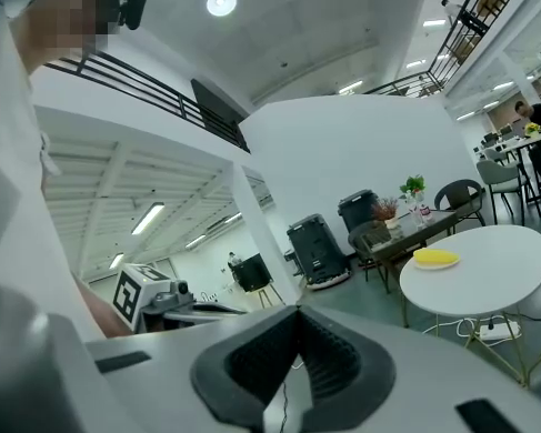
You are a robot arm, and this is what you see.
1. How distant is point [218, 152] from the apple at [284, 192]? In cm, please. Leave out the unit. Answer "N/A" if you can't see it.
N/A
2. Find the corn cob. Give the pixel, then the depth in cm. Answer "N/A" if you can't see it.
[434, 259], 39 centimeters
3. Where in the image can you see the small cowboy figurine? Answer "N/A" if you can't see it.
N/A
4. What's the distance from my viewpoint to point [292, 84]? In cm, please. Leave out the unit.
478
